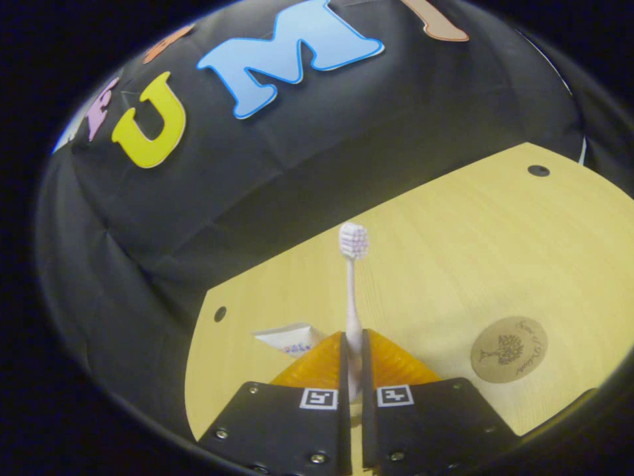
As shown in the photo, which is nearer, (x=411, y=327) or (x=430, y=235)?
(x=411, y=327)

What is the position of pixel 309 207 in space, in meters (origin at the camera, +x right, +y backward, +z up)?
(-0.020, -0.546, 0.087)

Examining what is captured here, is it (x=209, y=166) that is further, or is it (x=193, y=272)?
(x=193, y=272)

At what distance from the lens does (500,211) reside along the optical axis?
0.275 m

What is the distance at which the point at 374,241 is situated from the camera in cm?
40.6

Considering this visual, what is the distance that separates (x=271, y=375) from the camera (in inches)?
10.94

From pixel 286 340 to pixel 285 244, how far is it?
1.613ft

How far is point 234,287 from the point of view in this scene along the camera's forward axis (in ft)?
1.989

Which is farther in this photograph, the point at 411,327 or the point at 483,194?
the point at 483,194

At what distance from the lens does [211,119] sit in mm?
401

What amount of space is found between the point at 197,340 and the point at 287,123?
68.0 centimetres

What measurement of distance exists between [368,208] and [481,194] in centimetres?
27.5

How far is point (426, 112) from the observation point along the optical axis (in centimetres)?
35.5

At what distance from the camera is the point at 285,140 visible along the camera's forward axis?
0.436m

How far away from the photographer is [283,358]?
297 mm

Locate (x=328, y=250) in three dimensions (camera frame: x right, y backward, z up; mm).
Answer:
(25, -462, -30)

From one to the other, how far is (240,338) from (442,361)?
15.53 inches

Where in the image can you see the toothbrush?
(351, 290)
